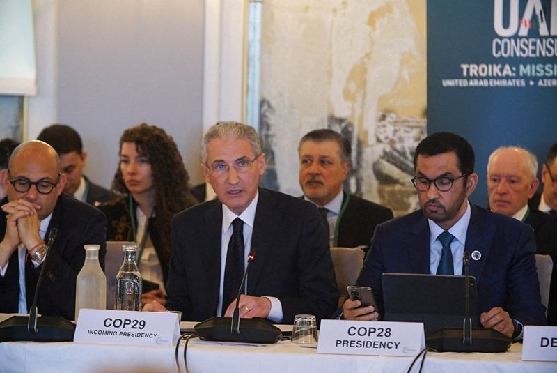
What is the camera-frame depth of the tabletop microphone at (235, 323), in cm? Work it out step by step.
Edges: (251, 252), (250, 343)
Physical size parallel to the image plane ~ 27.2 cm
Apparent size = sqrt((251 - 250)**2 + (343 - 252)**2) = 91 px
Focal length ~ 1820 px
Depth = focal length * physical size / apparent size = 1820 * 27.2 / 91 = 544.0 cm
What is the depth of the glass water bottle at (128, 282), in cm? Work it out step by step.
Edges: (130, 244), (128, 310)
Physical size parallel to the image plane ~ 22.7 cm
Apparent size = sqrt((130 - 128)**2 + (310 - 244)**2) = 66 px
Depth = focal length * physical size / apparent size = 1820 * 22.7 / 66 = 626.0 cm
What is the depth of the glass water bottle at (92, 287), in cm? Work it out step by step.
Edges: (99, 244), (77, 321)
Physical size parallel to the image plane ~ 26.9 cm
Apparent size = sqrt((99 - 77)**2 + (321 - 244)**2) = 80 px
Depth = focal length * physical size / apparent size = 1820 * 26.9 / 80 = 612.0 cm
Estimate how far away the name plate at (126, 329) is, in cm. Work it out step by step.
Edges: (75, 326), (180, 330)
Physical size parallel to the image plane ~ 31.0 cm
Apparent size = sqrt((180 - 75)**2 + (330 - 326)**2) = 105 px
Depth = focal length * physical size / apparent size = 1820 * 31.0 / 105 = 537.3 cm
